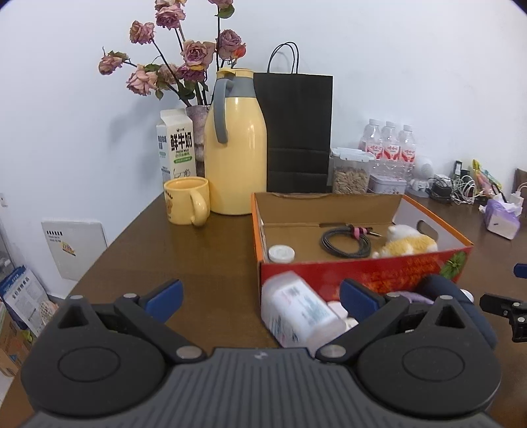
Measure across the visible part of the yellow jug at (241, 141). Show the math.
True size ≈ 13.3 cm
Endpoints: (204, 141), (266, 141)
Size in the image = 266 − 204 = 62 px
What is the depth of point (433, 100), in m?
0.628
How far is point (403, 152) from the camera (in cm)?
66.6
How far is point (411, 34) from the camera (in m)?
0.531
